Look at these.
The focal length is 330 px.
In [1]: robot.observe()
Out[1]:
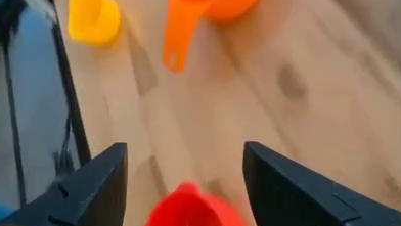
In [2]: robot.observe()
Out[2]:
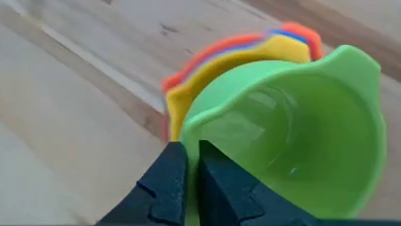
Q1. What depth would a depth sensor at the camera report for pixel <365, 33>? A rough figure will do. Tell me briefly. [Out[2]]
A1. Roughly 19 cm.

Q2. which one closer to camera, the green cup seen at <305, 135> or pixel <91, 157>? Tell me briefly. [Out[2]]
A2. That's the green cup seen at <305, 135>.

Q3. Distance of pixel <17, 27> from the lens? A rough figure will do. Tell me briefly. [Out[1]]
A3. The camera is 62 cm from pixel <17, 27>.

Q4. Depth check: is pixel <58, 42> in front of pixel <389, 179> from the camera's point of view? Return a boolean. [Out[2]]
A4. false

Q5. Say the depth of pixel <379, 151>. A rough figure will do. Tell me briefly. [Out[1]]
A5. 25 cm or so.

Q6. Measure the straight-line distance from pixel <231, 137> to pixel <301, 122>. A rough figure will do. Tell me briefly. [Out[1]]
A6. That's roughly 6 cm.

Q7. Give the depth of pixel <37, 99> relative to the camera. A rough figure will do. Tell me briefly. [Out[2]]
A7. It's 25 cm away.

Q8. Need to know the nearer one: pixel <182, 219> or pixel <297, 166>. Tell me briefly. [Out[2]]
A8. Pixel <182, 219> is the nearer one.

